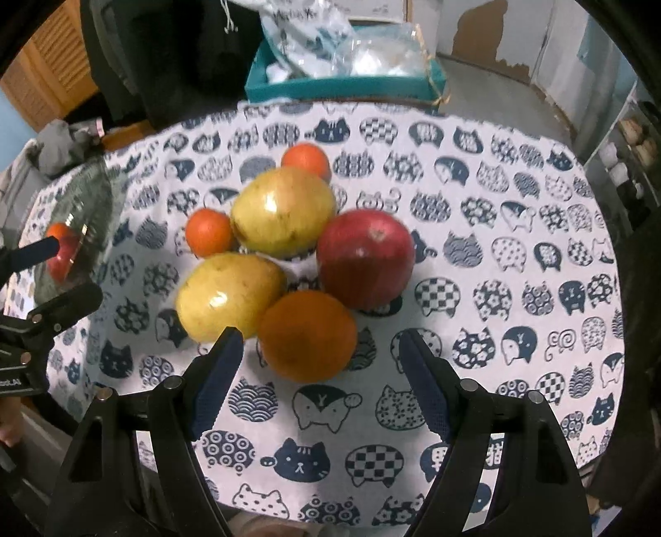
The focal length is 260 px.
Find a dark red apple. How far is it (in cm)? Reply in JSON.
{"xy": [366, 250], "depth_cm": 15.1}
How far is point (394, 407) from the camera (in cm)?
16.0
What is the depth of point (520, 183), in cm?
21.0
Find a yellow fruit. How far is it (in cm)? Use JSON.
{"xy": [230, 289], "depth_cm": 14.9}
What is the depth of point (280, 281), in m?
0.172
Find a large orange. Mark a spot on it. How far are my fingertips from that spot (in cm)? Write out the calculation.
Where the fingertips would meet: pixel (321, 337), depth ≈ 12.9 cm
Large orange: pixel (306, 334), depth ≈ 14.0 cm
Forward = object depth - fingertip depth = 14.0 - 12.9 = 1.1 cm
Right of the fingertips ≈ -0.9 cm
Down from the fingertips ≈ 0.1 cm
Distance = √(forward² + right² + down²) = √(1.1² + (-0.9)² + 0.1²) = 1.4 cm
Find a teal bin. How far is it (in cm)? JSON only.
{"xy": [331, 88], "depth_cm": 34.2}
